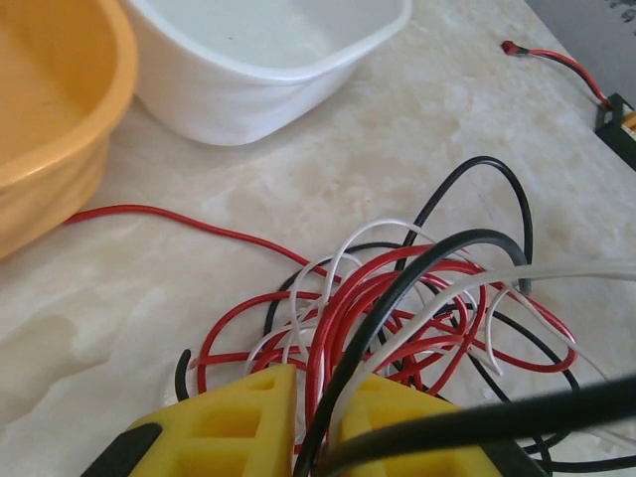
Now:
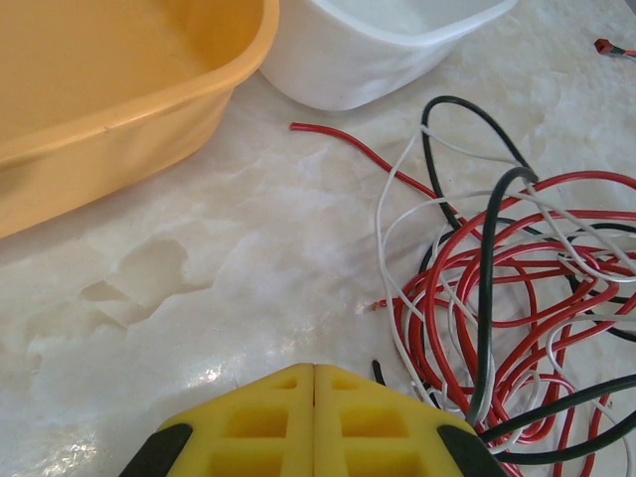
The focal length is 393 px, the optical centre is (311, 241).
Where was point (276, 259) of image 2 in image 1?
[183, 317]
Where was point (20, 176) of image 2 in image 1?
out of view
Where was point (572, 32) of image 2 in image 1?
[479, 36]
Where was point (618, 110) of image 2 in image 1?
[528, 109]
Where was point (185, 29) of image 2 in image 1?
[55, 74]
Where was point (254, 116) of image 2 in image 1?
[148, 161]
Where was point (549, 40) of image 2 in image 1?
[457, 45]
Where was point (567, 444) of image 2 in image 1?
hidden
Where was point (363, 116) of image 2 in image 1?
[271, 146]
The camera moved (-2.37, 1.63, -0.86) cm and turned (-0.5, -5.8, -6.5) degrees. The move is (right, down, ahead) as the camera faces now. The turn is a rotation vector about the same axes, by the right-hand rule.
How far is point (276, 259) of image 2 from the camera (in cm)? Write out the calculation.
Match in image 1: (183, 317)
Lens distortion: small
Without the rotation = (183, 317) rotated by (0.5, 5.8, 6.5) degrees = (219, 299)
Parallax in x = 219 − 276 = -57 px
Pixels from centre = 219 − 311 = -92 px
Depth = (focal length × move right − pixels from centre × move ahead) / parallax = (393 × (-2.37) − (-92) × (-0.86)) / (-57) = (-931.41 − 79.12) / (-57) = -1010.53 / (-57) = 17.7 cm
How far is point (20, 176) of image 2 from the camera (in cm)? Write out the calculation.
Match in image 1: out of view, so can't triangulate
Depth by eye ≈ 9.6 cm
